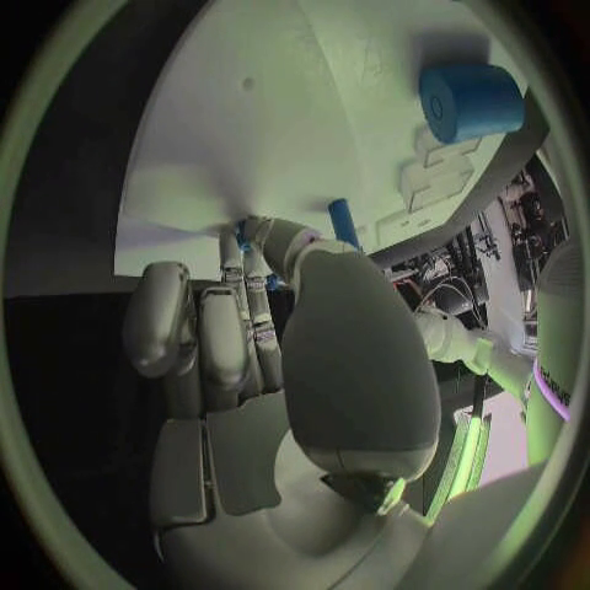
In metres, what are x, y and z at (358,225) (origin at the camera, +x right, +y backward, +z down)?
(0.087, -0.193, -0.071)

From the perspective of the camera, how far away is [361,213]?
16.6cm

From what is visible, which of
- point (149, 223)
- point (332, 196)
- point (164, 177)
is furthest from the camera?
point (332, 196)

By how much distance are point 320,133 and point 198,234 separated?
0.106 meters

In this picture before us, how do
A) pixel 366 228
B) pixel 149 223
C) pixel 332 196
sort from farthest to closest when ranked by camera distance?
pixel 366 228
pixel 332 196
pixel 149 223

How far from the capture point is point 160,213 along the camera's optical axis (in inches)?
3.26

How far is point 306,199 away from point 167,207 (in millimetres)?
103

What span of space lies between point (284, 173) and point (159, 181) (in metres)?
0.075

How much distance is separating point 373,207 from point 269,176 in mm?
122

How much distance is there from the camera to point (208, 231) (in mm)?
121

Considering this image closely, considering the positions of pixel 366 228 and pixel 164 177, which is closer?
pixel 164 177

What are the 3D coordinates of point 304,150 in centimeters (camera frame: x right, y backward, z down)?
(0.8, -8.3, -6.8)

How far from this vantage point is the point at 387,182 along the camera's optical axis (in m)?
0.122

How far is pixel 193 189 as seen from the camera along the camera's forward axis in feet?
0.267

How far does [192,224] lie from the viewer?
0.106m

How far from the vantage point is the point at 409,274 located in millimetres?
1406

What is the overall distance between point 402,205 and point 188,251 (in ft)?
0.790

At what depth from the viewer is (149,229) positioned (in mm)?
89

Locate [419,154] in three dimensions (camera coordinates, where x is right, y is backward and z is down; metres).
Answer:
(0.100, -0.086, -0.087)

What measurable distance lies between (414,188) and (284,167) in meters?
0.113

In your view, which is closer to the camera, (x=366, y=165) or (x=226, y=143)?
(x=226, y=143)

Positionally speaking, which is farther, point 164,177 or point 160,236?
point 160,236

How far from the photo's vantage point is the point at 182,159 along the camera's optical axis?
6.1 centimetres
